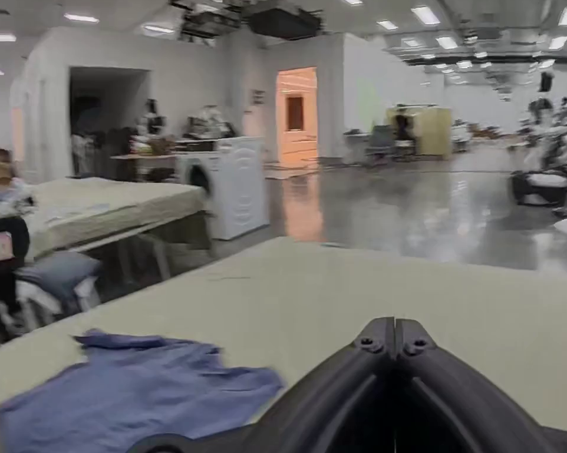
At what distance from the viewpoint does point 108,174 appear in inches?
253.00

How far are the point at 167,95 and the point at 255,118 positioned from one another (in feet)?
7.480

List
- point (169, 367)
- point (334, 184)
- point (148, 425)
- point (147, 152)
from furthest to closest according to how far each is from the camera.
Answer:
point (334, 184)
point (147, 152)
point (169, 367)
point (148, 425)

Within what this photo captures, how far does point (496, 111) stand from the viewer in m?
6.467

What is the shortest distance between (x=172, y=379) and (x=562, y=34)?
30.405 feet

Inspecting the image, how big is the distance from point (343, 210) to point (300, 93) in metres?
5.105

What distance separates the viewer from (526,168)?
3.059 m

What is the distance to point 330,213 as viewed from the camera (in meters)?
3.713

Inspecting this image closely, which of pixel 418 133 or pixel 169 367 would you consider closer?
pixel 169 367

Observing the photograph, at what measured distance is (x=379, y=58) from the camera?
25.138ft

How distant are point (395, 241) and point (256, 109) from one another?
643.1cm

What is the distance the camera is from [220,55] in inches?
303.87

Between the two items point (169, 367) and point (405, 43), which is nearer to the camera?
point (169, 367)

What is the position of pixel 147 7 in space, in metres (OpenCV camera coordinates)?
(-3.467, -4.614, 6.291)

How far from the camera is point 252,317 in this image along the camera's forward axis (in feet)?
2.701

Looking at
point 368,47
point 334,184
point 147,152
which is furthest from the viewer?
point 368,47

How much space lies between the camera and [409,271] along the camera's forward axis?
38.34 inches

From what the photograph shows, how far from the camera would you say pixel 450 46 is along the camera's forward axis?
674.3cm

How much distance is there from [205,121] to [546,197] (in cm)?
356.5

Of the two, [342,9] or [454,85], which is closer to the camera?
[454,85]

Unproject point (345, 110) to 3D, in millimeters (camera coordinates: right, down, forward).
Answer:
(1305, -2593, 7122)

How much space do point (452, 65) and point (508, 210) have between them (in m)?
5.616

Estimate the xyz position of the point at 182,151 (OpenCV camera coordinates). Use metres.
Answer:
(-0.939, -0.641, 2.965)
